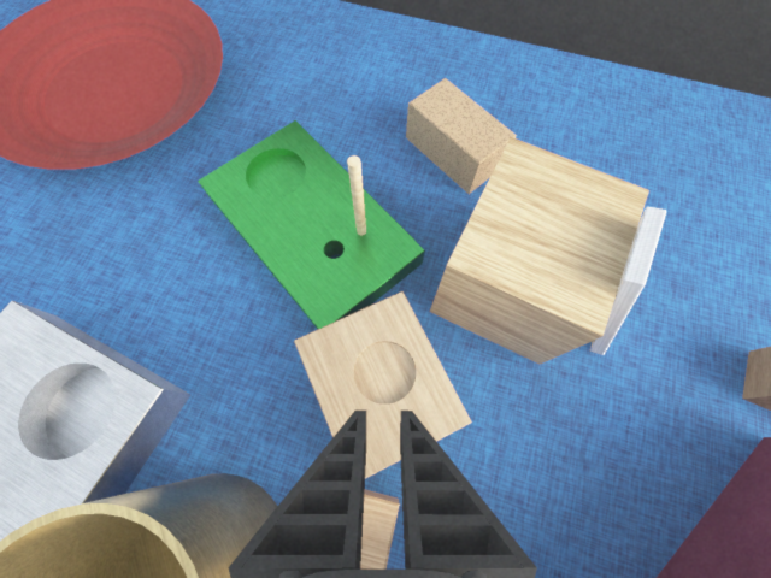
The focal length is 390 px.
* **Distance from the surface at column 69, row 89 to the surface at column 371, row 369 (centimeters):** 34.7
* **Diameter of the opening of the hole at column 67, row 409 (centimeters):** 4.9
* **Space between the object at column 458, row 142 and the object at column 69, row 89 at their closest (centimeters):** 14.8
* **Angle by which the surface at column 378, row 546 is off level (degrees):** 0
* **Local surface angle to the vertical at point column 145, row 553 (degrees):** 90
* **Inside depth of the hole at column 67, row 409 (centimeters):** 1.7
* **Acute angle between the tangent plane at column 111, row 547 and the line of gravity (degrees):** 0
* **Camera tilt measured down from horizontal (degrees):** 69
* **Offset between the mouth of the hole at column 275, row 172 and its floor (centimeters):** 0.7
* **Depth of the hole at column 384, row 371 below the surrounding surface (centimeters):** 0.3
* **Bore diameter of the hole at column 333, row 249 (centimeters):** 1.3
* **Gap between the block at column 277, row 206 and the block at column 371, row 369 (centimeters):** 0.4
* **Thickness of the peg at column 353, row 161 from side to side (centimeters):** 0.6
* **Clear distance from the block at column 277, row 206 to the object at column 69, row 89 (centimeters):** 4.3
